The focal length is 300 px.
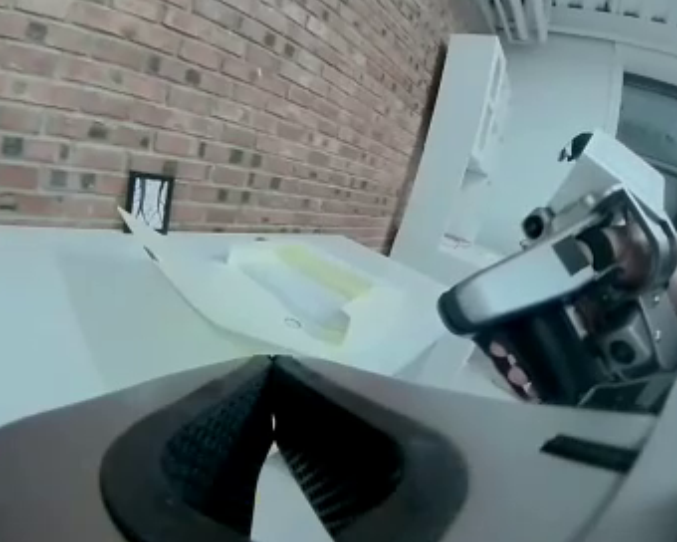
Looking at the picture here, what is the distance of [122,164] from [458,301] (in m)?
0.714

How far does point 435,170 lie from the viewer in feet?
5.215

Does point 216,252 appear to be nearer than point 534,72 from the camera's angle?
Yes

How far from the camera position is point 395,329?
2.149 feet

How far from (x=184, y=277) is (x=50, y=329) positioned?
0.270 m

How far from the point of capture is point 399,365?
1.762 ft

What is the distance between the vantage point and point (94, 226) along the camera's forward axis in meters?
0.552

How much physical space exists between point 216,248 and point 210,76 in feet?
1.476

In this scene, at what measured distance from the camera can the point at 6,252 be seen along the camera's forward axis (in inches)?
13.11

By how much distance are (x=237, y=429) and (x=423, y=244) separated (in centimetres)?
168.2

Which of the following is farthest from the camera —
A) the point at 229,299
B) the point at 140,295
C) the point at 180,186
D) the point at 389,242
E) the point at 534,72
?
the point at 534,72

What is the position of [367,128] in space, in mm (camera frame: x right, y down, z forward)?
(144, -608, 1227)

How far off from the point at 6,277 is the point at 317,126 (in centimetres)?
98.4

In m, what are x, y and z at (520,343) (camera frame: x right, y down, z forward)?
(0.108, 0.045, 0.175)

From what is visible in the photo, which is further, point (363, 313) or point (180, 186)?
point (180, 186)

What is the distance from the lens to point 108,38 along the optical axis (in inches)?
14.98

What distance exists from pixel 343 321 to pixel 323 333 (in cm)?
5.8

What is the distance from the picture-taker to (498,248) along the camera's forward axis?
8.446 ft

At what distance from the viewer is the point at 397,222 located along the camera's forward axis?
1858 millimetres

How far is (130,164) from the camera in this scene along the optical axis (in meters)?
0.556

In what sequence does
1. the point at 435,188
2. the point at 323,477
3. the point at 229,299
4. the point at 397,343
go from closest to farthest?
the point at 323,477
the point at 229,299
the point at 397,343
the point at 435,188

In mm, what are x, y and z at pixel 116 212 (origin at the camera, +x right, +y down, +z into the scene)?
(-524, -125, 581)

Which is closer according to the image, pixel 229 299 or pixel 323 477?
pixel 323 477
